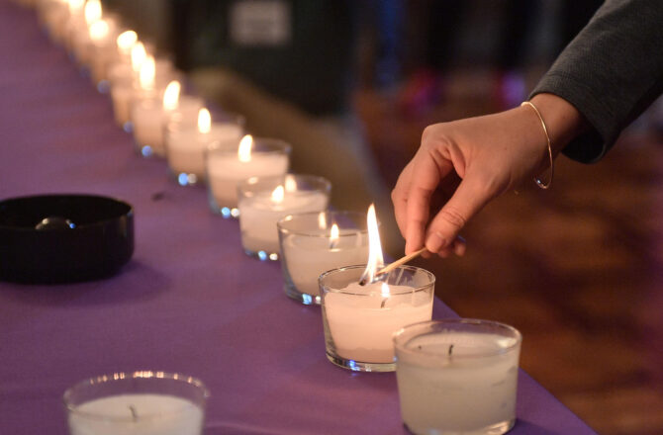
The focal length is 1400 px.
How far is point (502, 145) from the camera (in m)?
0.998
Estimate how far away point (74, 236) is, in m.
1.057
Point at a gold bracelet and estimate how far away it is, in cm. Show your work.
Location: (548, 143)
Opposite edges: (531, 102), (549, 186)
Apparent size = sqrt((549 - 531)^2 + (186 - 102)^2) = 86 px
Actual size: about 6.8 cm
Depth = focal length * actual size / apparent size = 1400 * 6.8 / 86 = 110.7 cm
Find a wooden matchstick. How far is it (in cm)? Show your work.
Location: (401, 261)
Opposite edges: (375, 274), (426, 249)
Apparent size = sqrt((426 - 375)^2 + (274 - 249)^2) = 57 px
Actual size: about 3.8 cm
Depth = focal length * actual size / apparent size = 1400 * 3.8 / 57 = 93.3 cm
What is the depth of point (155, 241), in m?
1.193
